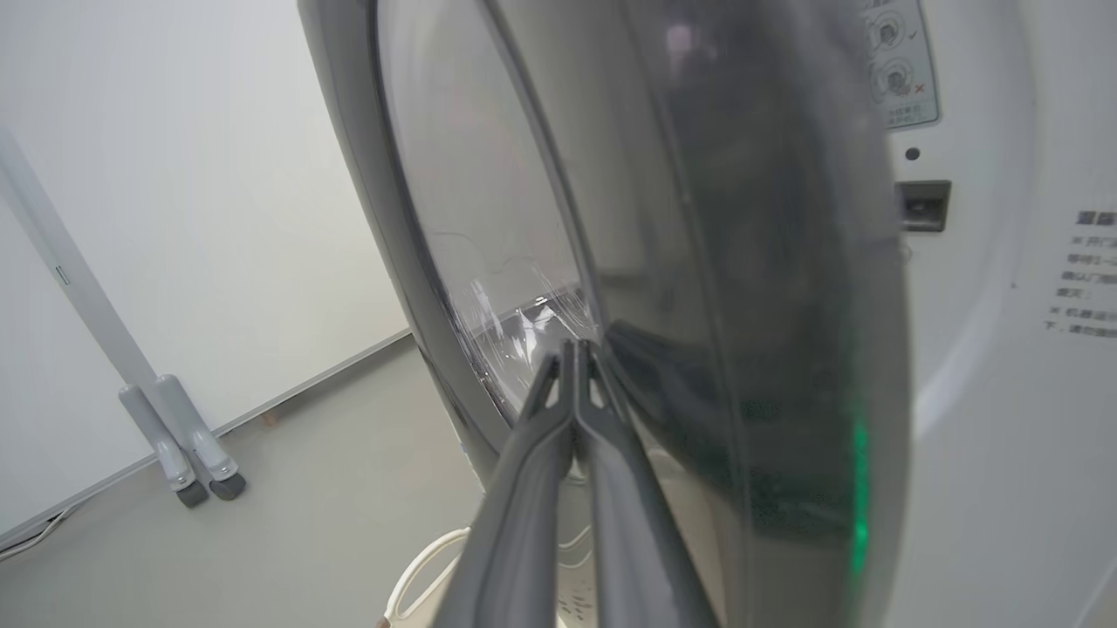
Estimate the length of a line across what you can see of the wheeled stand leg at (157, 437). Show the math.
Real span ~ 29.2 cm
Opposite edges: (126, 386), (197, 503)
Span in pixels = sqrt((197 - 126)**2 + (503 - 386)**2) = 137 px
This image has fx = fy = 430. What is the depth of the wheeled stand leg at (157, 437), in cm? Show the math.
Distance from the camera = focal length * real span / span in pixels = 430 * 29.2 / 137 = 91.6 cm
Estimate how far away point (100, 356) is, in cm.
83.8
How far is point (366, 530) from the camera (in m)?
0.74
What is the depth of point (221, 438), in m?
1.09
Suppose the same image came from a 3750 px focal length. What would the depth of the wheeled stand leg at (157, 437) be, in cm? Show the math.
Distance from the camera = focal length * real span / span in pixels = 3750 * 29.2 / 137 = 799.3 cm
